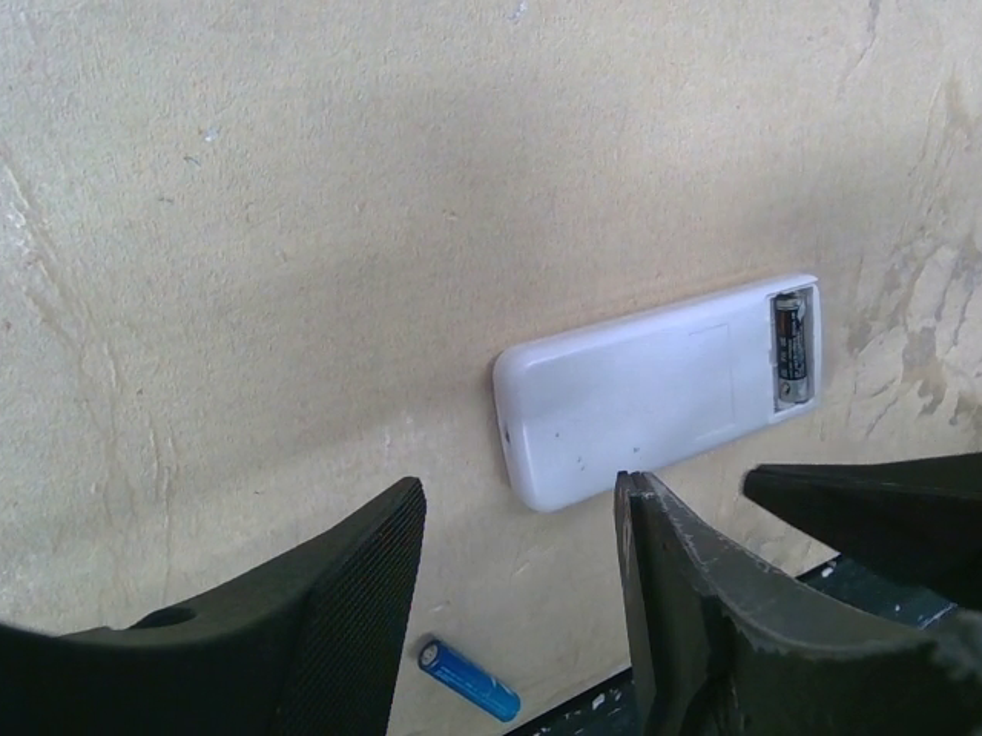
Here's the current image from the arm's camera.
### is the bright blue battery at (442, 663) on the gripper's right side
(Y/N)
N

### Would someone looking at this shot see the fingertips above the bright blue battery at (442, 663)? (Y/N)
Y

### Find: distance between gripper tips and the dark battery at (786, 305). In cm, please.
14 cm

